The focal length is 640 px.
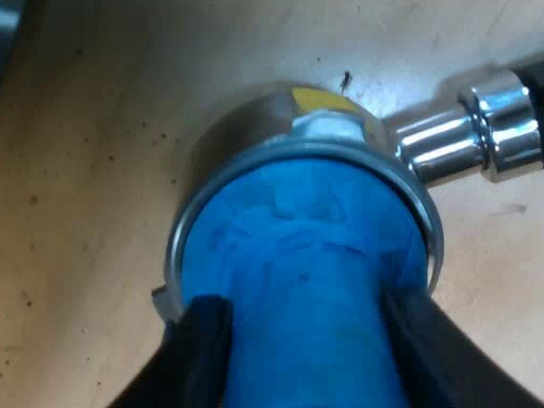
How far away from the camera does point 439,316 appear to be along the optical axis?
10.2 cm

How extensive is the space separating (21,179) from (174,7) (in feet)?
0.198

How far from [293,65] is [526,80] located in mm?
57

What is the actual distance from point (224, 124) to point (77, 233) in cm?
5.0

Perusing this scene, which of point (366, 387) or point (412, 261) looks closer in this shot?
point (366, 387)

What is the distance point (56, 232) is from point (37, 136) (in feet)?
0.085

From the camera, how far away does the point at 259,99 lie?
0.166 metres

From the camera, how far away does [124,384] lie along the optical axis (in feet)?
0.611

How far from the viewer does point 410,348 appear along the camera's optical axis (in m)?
0.095

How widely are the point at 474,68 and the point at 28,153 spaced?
119 millimetres

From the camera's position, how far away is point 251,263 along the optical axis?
0.352 feet

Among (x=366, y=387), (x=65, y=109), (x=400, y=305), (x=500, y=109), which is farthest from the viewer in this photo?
(x=65, y=109)

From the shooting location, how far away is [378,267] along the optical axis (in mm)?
111

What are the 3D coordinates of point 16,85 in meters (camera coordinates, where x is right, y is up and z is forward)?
(-0.065, 0.030, 0.168)

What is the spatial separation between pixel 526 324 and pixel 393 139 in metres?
0.076

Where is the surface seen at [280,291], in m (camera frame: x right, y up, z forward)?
(0.001, -0.013, 0.096)

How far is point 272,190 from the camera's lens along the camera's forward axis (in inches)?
4.62

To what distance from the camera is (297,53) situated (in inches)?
6.59

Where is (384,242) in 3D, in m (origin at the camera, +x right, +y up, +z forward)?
(0.020, -0.007, 0.117)

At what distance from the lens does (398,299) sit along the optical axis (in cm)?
10.9

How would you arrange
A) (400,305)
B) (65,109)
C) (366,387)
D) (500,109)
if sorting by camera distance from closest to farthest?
(366,387)
(400,305)
(500,109)
(65,109)

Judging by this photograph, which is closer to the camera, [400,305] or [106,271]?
[400,305]
